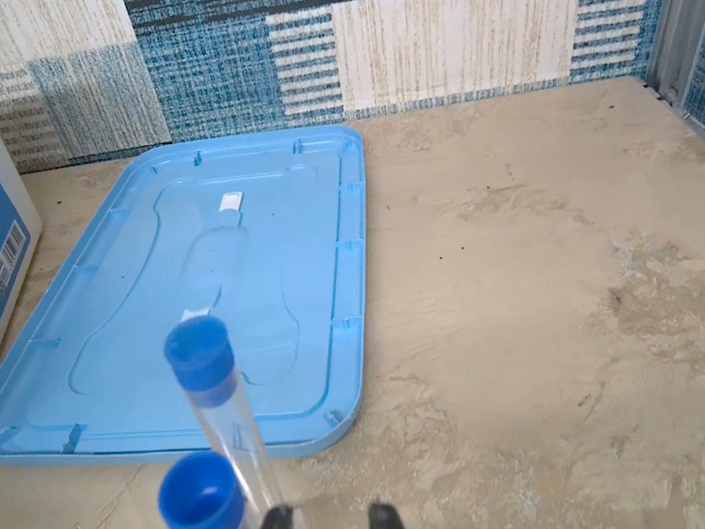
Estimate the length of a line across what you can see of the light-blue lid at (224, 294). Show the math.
Real span: about 25.1 cm
Opposite edges: (40, 301), (365, 289)
Span in pixels = sqrt((365 - 40)^2 + (301 - 289)^2) = 325 px
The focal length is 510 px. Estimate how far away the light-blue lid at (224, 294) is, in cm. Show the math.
Depth = focal length * real span / span in pixels = 510 * 25.1 / 325 = 39.4 cm
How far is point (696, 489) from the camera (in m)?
0.24
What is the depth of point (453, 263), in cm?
37.3
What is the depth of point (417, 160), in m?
0.48
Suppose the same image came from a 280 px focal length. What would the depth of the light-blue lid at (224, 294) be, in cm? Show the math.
Depth = focal length * real span / span in pixels = 280 * 25.1 / 325 = 21.6 cm
